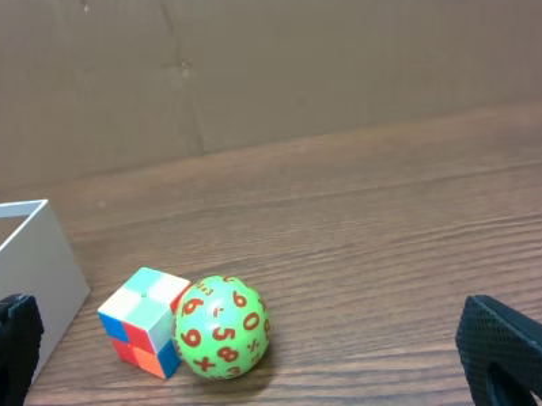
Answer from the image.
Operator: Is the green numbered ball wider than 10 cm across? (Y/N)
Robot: N
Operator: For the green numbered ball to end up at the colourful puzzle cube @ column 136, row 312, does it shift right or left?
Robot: left
